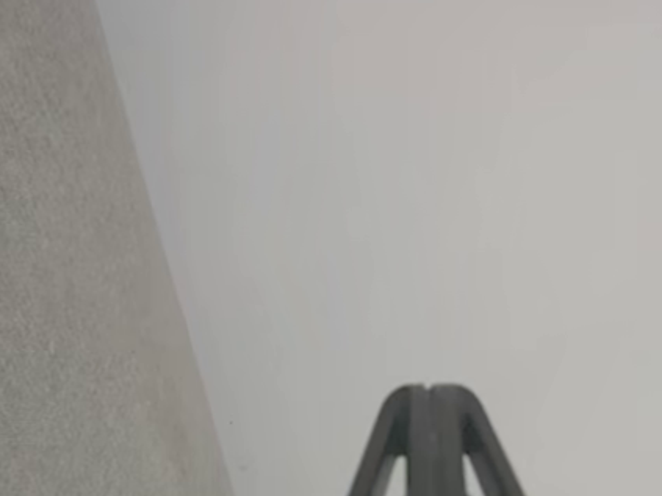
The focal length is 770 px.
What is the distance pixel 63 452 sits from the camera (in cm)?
30.0

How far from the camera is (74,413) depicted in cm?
31.0

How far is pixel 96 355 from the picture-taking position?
0.336m

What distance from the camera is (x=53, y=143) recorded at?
316mm

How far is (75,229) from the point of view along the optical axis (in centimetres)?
32.8

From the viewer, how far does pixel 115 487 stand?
339 millimetres

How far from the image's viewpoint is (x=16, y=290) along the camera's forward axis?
0.903 ft

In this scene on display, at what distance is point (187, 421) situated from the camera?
18.33 inches

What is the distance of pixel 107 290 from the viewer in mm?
354
